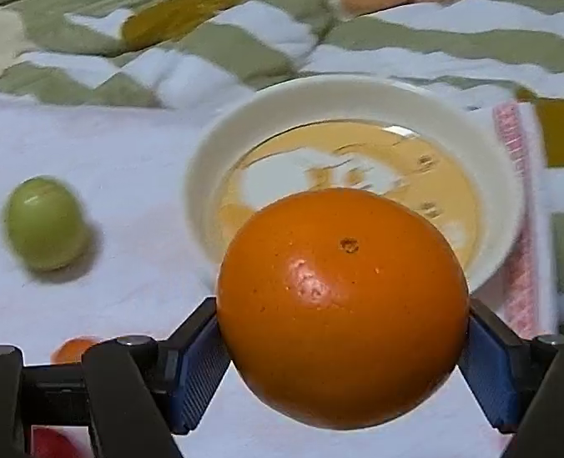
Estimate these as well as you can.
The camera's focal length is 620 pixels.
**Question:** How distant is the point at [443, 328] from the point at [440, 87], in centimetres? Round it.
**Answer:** 61

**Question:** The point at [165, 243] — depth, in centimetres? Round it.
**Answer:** 38

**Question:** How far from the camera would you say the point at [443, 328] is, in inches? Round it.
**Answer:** 5

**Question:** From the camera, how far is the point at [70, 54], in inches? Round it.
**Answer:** 34

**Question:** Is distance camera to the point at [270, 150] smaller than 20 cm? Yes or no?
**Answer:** No.

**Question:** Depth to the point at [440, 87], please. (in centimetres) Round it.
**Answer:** 68

